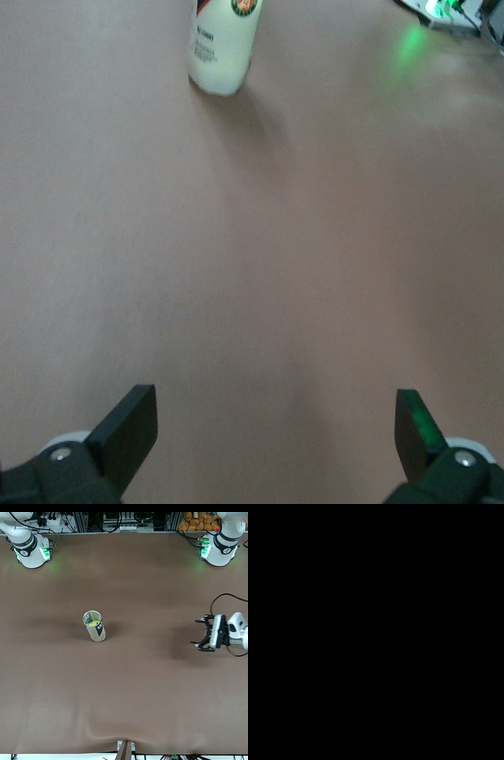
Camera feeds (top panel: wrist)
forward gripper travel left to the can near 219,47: 30.1 cm
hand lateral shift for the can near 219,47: 7.9 cm left
